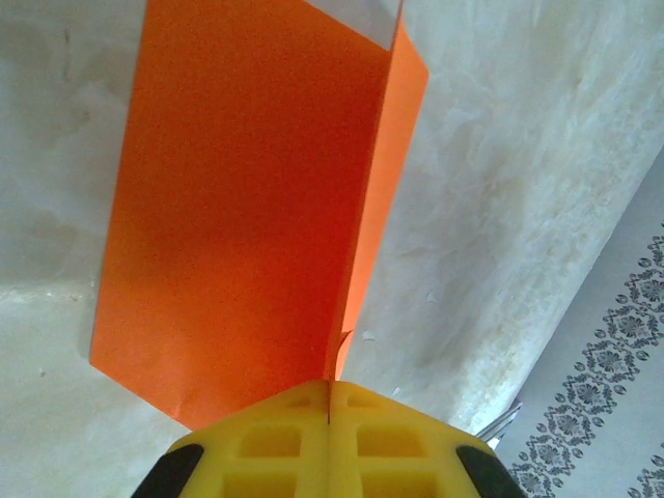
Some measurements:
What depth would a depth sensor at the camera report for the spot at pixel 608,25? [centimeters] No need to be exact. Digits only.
23

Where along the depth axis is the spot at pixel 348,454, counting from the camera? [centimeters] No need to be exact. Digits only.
6

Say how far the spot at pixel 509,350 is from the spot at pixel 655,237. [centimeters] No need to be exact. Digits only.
32

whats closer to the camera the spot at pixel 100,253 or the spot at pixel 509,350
spot at pixel 100,253

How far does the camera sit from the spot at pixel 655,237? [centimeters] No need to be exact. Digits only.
56

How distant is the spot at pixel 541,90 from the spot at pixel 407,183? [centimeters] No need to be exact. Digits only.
11

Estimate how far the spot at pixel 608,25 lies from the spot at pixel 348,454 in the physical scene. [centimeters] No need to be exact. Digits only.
28

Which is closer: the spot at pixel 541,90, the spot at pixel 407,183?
spot at pixel 407,183

